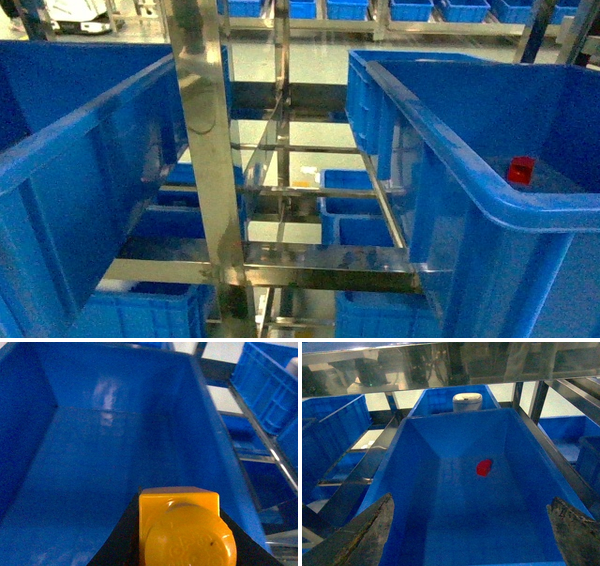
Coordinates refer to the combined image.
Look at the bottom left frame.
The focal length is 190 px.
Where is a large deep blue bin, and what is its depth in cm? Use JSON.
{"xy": [117, 459], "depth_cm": 42.7}
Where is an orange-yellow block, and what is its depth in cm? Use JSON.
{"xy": [183, 529], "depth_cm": 6.0}
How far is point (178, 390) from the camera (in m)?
0.461
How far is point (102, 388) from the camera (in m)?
0.467
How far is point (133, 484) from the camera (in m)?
0.395
